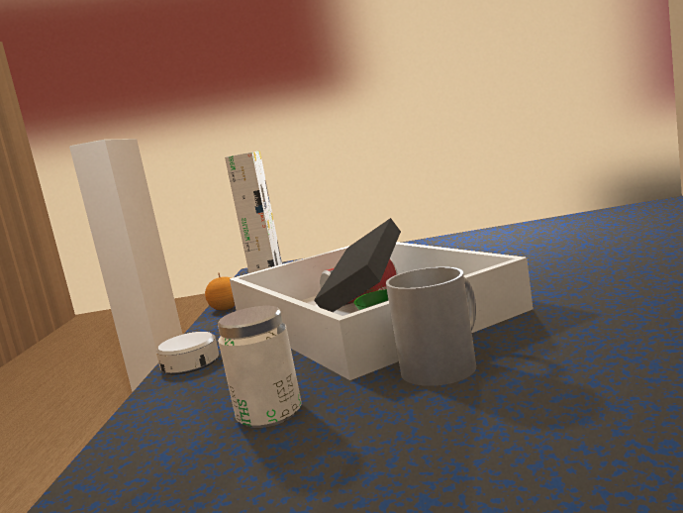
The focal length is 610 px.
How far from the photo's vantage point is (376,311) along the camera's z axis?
726mm

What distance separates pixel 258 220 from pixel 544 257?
546 mm

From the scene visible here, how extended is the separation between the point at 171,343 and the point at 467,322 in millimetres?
437

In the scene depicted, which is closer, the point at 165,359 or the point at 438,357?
the point at 438,357

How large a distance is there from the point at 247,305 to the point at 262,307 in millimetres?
339

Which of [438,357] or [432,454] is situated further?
[438,357]

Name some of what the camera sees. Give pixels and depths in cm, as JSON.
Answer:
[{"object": "jar", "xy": [258, 366], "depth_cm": 61.5}, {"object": "box", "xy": [253, 211], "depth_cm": 118.9}, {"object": "can", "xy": [187, 353], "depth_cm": 83.1}]

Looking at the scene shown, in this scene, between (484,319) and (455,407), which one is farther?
(484,319)

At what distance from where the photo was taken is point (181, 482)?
0.553 m

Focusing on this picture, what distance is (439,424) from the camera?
0.577 meters

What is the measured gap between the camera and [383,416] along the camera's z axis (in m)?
0.612

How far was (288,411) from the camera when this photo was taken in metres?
0.635

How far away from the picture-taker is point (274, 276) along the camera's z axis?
1.080 metres

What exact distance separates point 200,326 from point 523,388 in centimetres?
62.3

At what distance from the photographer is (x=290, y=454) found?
0.570 meters

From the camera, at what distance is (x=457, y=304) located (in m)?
0.654

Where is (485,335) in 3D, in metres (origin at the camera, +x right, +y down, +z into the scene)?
(0.186, 0.102, 0.785)

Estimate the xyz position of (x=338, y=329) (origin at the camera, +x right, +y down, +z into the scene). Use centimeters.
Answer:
(-0.4, 8.6, 71.1)
